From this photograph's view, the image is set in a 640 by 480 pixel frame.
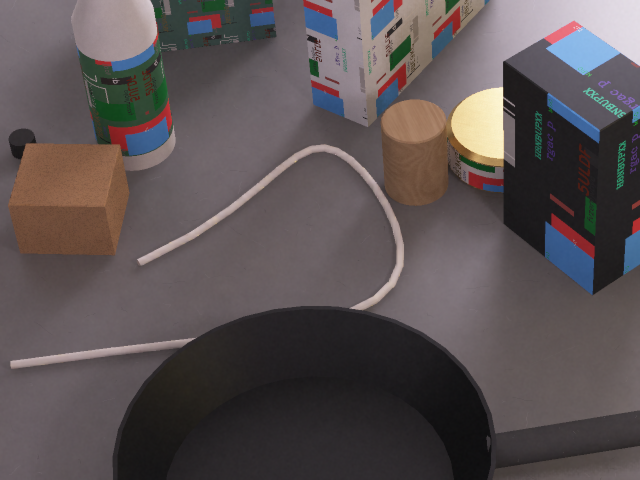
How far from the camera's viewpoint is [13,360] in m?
1.345

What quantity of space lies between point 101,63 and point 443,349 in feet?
1.098

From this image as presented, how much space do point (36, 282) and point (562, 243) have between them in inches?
14.74

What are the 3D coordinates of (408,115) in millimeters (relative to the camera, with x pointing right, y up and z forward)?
(63, 89, 1397)

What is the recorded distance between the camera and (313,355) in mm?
1307

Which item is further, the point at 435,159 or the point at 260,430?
the point at 435,159

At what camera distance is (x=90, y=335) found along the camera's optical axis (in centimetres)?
135.6

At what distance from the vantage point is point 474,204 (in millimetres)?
1420

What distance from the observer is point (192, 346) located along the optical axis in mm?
1284

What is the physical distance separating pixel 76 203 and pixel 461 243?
0.901ft

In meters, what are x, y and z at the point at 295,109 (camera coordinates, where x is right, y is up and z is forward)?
(-0.019, 0.101, 1.506)

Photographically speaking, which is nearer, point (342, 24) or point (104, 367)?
point (104, 367)

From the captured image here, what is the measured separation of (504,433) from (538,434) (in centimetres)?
2.2

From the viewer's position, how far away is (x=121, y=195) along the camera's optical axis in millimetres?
1426

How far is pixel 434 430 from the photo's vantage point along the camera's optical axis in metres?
1.271

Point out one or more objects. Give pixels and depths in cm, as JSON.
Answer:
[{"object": "cylinder", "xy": [415, 152], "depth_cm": 138.4}]

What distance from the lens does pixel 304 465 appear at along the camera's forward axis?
1.259m
